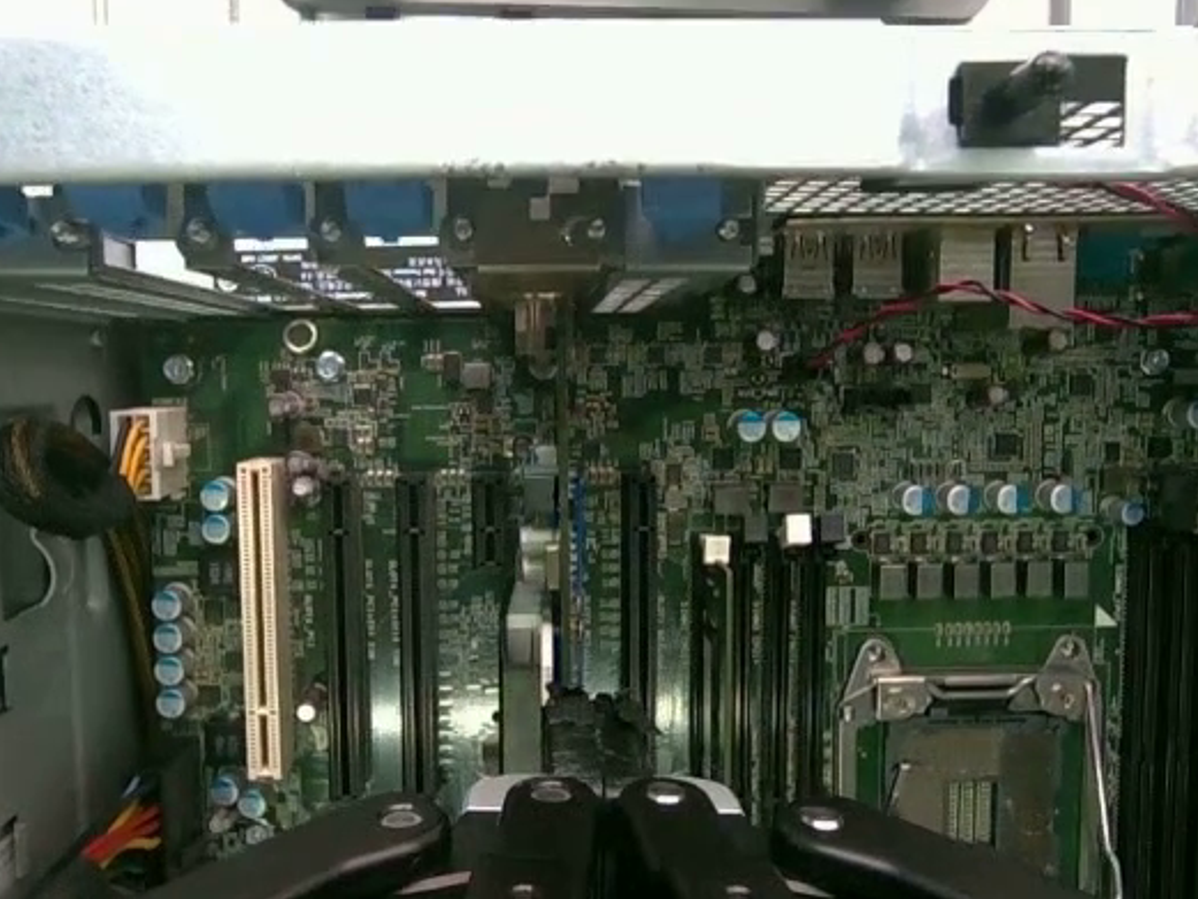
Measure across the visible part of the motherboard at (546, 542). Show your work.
Real size ≈ 28.2 cm
Opposite edges: (153, 523), (1159, 572)
Size in the image = √((1159 − 153)² + (572 − 523)²) = 1007 px
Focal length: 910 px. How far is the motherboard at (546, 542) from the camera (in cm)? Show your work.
Depth = focal length × real size / size in the image = 910 × 28.2 / 1007 = 25.5 cm
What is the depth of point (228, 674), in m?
0.25
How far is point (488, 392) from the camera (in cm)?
25.0
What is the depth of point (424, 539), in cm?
25.2
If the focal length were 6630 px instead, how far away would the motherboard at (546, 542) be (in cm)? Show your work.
Depth = focal length × real size / size in the image = 6630 × 28.2 / 1007 = 185.7 cm
